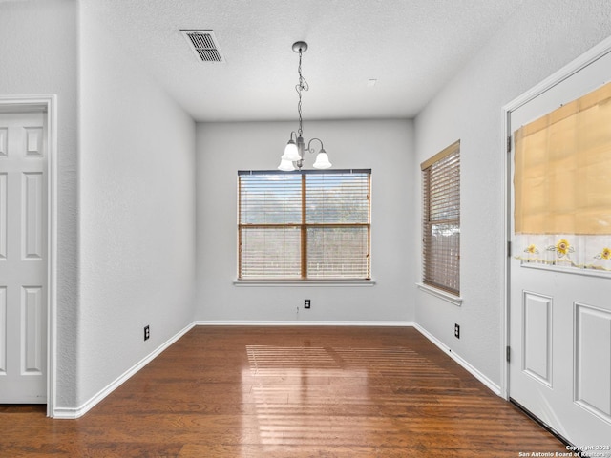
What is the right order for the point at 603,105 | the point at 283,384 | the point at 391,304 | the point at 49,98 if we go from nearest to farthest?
the point at 603,105 → the point at 49,98 → the point at 283,384 → the point at 391,304

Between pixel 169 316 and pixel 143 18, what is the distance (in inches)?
110

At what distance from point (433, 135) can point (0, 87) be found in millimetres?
3808

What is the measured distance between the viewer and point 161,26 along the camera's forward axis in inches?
94.0

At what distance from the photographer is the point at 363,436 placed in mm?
1915

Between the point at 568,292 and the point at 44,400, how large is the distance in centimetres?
341

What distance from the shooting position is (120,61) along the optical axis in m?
2.60

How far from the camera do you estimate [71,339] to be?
2102 millimetres

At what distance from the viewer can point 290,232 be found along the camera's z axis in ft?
14.3

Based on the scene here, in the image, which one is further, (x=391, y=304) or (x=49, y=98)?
(x=391, y=304)

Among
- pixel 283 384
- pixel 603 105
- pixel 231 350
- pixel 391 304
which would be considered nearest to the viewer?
pixel 603 105

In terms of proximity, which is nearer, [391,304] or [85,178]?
[85,178]

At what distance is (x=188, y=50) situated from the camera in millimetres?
2678

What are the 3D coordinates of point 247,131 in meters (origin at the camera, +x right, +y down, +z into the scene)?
(-0.79, -1.34, 4.34)

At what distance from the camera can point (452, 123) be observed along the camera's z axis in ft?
10.4

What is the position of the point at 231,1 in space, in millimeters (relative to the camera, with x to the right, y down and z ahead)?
(-498, -1532, 2141)

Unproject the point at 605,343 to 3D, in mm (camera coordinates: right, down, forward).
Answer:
(1506, 572, 1596)

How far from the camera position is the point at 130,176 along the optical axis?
2.75m

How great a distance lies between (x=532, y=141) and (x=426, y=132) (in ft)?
6.17

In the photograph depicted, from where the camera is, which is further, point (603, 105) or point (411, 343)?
point (411, 343)

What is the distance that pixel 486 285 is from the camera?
102 inches

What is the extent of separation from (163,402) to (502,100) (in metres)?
3.34

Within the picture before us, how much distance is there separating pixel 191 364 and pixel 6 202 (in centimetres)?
194
